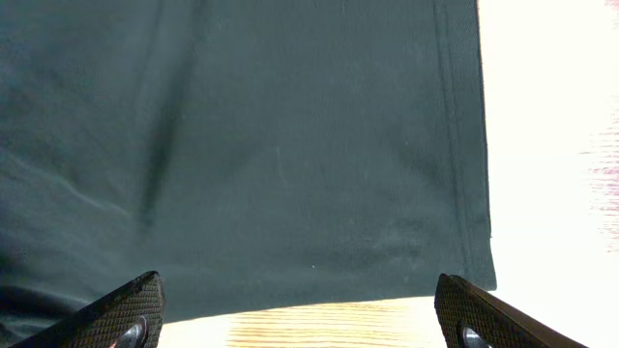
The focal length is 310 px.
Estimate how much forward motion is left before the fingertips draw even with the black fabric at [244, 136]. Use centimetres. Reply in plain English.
About 13.3 cm, forward only.
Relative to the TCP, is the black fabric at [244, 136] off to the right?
No.
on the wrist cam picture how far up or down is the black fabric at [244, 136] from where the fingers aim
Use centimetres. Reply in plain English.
A correction of 0.5 cm up.
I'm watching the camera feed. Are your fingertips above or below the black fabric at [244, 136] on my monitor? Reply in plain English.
In the image, the fingertips are below the black fabric at [244, 136].
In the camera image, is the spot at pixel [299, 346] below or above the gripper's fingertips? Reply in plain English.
In the camera image, the spot at pixel [299, 346] is below the gripper's fingertips.
